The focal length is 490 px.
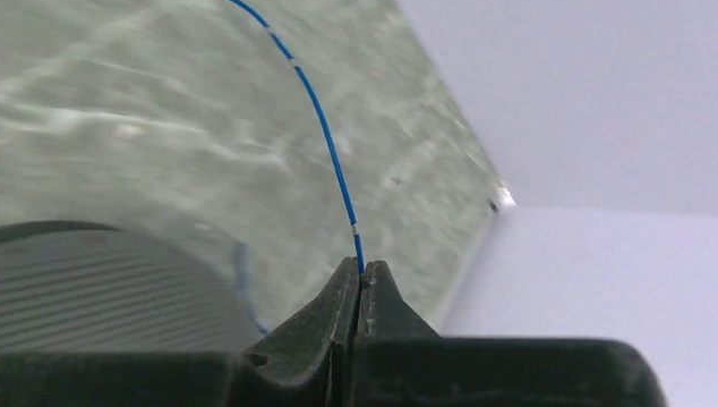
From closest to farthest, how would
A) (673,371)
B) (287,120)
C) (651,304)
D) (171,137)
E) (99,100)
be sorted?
1. (99,100)
2. (171,137)
3. (287,120)
4. (673,371)
5. (651,304)

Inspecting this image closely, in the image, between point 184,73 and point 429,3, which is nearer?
point 184,73

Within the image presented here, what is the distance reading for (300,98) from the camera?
1.281 ft

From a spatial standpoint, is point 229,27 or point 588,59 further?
point 588,59

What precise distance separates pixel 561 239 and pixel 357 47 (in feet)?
1.06

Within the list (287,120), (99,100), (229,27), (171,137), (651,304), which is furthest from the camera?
(651,304)

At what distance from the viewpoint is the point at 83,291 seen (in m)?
0.23

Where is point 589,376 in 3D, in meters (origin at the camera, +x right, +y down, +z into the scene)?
(0.015, 0.011, 0.031)

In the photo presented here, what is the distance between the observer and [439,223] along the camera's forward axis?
51.7 cm

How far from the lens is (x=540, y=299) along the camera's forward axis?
0.52 metres

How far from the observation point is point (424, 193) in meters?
0.50

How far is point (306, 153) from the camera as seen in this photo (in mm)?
396

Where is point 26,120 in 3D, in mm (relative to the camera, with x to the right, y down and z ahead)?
(-179, -44, 272)

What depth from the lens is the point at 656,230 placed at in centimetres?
49.8

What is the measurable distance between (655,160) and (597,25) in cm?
16.0

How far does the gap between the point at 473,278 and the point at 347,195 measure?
9.52 inches

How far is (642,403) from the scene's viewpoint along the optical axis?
3.0 centimetres

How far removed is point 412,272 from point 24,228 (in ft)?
1.06

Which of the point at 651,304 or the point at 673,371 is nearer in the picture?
the point at 673,371

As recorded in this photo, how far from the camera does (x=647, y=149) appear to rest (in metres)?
0.45

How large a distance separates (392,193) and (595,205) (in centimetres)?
25.6

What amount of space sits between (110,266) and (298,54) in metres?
0.22

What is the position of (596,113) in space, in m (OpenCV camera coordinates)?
(0.224, -0.084, 0.451)
